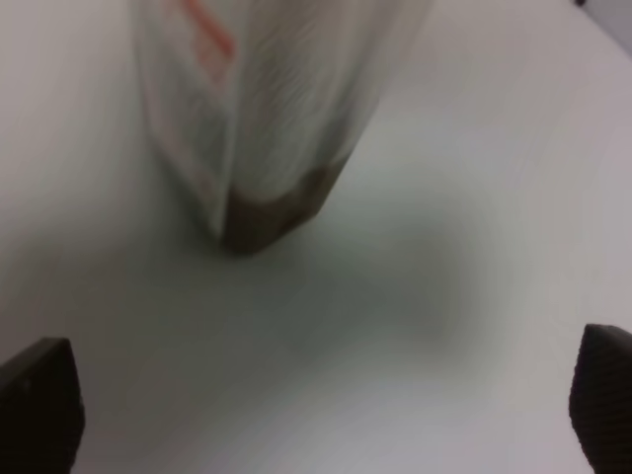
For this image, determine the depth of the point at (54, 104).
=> Approximately 0.168m
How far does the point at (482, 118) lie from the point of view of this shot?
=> Approximately 0.194m
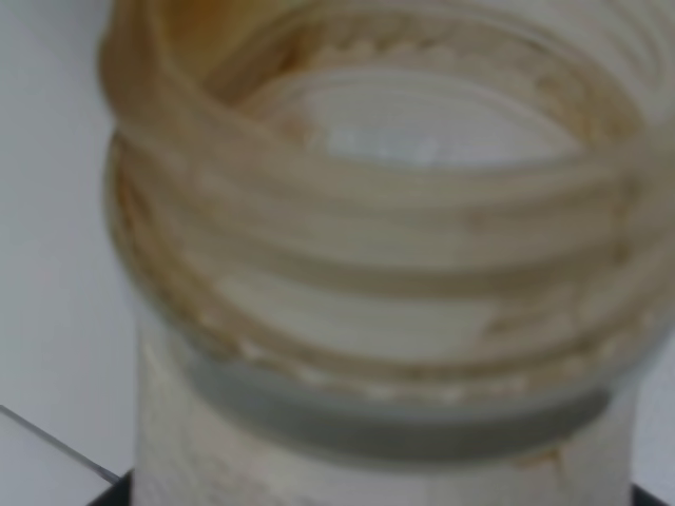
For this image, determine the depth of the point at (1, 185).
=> Approximately 0.233m
